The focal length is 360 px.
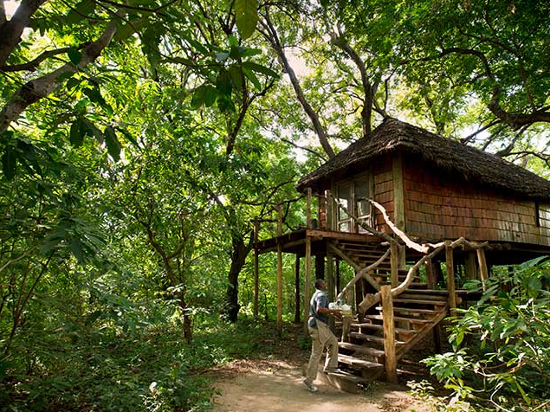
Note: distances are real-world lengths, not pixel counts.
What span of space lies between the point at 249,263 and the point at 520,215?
1121 cm

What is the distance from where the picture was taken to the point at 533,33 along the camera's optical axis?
557 centimetres

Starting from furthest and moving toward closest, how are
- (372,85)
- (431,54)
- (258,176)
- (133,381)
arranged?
(372,85) → (258,176) → (431,54) → (133,381)

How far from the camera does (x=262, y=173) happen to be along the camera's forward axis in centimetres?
853

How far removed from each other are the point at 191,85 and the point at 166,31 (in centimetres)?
1329

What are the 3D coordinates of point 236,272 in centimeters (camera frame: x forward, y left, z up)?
(1377, 146, -255)

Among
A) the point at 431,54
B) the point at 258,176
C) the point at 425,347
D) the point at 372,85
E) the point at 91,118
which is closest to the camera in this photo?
the point at 91,118

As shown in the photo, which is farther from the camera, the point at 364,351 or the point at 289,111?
the point at 289,111

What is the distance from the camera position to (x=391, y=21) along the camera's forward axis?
645cm

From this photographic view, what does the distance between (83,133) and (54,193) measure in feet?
3.62

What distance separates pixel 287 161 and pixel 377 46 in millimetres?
8714

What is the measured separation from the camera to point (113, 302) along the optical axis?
9.51 ft

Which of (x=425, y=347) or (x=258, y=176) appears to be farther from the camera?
(x=425, y=347)

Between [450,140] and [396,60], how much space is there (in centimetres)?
696

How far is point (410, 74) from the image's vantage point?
7.64 metres

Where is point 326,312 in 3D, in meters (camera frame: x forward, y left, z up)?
(6.04, -0.88, -1.82)

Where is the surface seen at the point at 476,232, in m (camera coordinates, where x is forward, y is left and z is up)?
(10.49, -6.10, -0.80)

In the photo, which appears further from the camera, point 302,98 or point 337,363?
point 302,98

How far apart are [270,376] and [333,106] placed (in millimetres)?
13987

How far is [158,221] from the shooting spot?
25.1 ft

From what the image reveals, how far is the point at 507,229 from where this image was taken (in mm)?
11197

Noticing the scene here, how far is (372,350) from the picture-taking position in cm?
643

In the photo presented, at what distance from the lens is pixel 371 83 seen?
14.8 m
